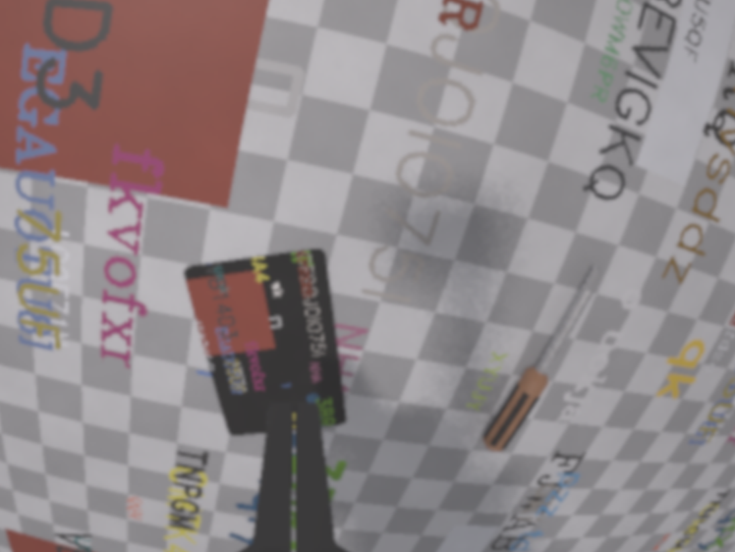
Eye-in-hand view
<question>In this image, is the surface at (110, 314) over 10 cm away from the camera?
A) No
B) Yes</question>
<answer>B</answer>
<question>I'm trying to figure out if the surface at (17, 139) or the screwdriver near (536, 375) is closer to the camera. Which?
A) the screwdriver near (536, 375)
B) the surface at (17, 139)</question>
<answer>B</answer>
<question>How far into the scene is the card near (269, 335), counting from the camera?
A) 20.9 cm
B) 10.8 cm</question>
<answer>A</answer>
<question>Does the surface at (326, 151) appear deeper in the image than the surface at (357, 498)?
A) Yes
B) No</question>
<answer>B</answer>
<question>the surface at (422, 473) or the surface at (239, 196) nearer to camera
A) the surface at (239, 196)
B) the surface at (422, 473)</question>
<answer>A</answer>
